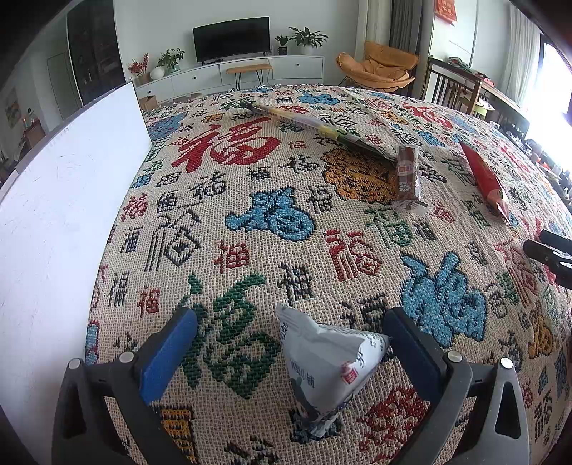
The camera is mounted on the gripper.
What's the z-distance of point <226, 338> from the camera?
4.1 inches
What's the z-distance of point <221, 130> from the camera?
9.5 inches
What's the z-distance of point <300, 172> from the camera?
7.2 inches
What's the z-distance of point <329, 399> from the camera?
2.5 inches
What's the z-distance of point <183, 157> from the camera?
8.1 inches
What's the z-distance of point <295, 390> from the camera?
3.0 inches
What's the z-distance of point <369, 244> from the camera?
5.5 inches
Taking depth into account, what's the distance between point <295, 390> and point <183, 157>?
9.2 inches
